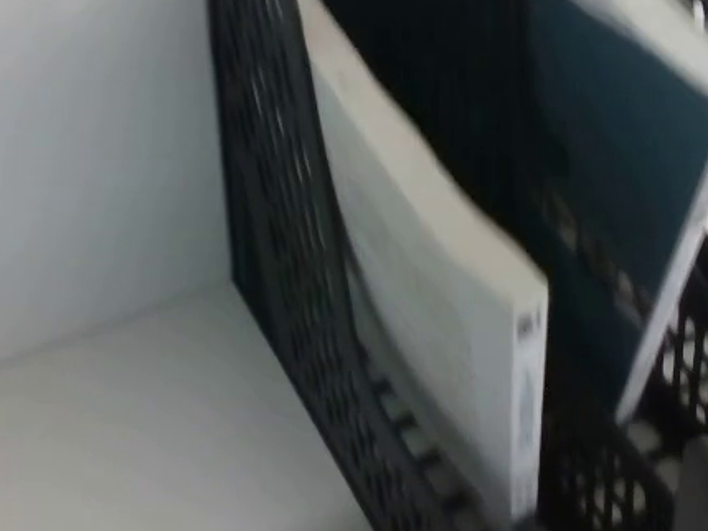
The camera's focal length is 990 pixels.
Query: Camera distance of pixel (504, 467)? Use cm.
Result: 37.3 cm
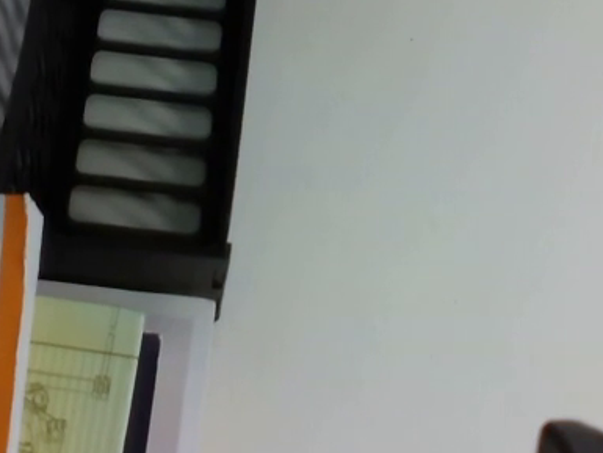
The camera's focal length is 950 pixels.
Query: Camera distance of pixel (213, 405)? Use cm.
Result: 42.0 cm
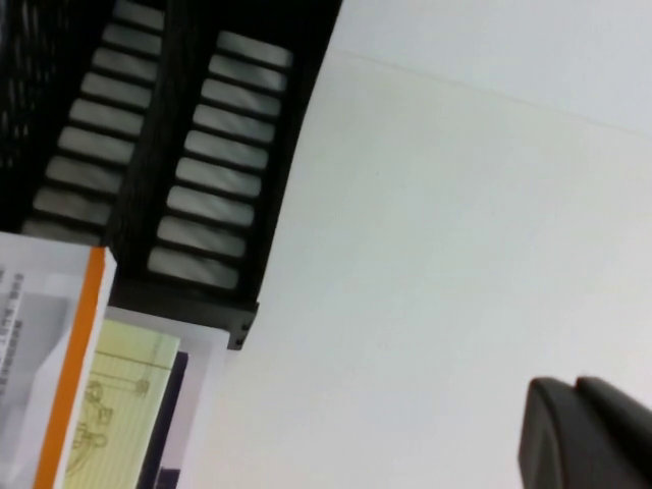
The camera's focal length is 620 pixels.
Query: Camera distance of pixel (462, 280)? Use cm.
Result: 47.7 cm
